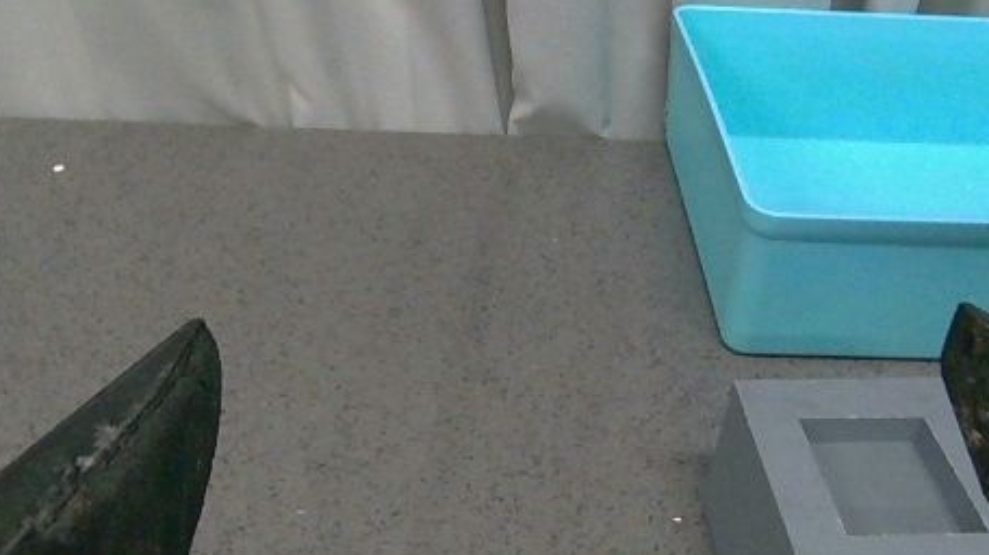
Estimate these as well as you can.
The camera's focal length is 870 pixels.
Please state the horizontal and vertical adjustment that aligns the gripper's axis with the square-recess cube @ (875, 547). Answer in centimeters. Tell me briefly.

The gripper should go 11.7 centimeters right and 17.9 centimeters down.

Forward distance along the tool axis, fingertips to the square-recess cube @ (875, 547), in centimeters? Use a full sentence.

The square-recess cube @ (875, 547) lies ahead of the gripper tips, along the gripper axis, by 10.6 centimeters.

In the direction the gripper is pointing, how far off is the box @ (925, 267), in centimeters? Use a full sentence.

The remaining forward travel before the fingers are even with the box @ (925, 267) is 26.1 centimeters.

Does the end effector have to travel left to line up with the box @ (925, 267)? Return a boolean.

false

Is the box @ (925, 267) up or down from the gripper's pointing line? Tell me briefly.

Move down.

